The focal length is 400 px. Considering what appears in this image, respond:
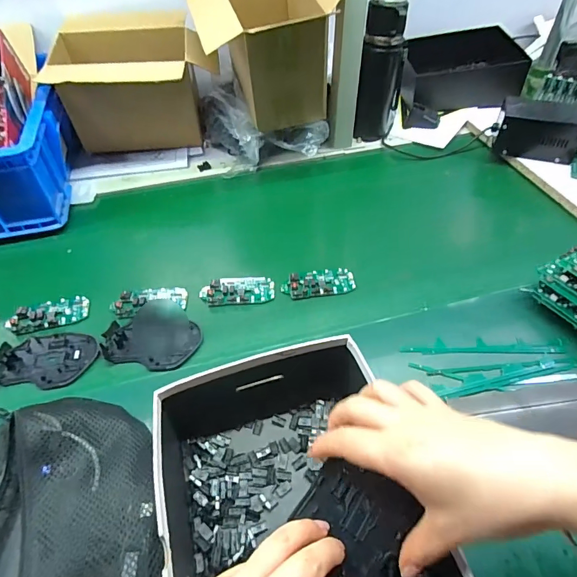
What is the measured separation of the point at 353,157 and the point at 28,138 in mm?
527

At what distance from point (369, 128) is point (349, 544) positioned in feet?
2.33

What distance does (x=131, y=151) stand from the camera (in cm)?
79.8

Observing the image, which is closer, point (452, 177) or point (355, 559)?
point (355, 559)

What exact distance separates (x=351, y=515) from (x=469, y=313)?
31.7cm

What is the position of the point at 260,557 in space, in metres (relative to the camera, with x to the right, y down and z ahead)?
(-0.017, 0.158, 0.237)

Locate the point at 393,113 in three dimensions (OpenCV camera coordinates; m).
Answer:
(0.212, -0.354, 0.802)

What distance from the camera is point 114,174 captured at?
0.74m

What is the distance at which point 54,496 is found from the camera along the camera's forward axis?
0.34 meters

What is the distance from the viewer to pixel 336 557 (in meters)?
0.25

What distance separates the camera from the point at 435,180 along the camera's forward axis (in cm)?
73.4

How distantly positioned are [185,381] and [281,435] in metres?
0.12

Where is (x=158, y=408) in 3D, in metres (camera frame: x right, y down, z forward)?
(-0.112, 0.103, 0.345)

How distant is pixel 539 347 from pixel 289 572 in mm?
392

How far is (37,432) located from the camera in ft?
1.17

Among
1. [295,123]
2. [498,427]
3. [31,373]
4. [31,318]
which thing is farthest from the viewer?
[295,123]

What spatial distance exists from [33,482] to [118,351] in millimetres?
168

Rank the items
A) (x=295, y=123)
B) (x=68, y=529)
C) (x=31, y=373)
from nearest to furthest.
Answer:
(x=68, y=529) → (x=31, y=373) → (x=295, y=123)

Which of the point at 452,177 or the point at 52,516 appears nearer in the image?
the point at 52,516

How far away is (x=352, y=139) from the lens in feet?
2.58

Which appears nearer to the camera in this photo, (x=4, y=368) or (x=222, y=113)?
(x=4, y=368)

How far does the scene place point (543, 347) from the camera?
1.535 ft

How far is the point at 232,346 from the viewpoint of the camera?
494 millimetres
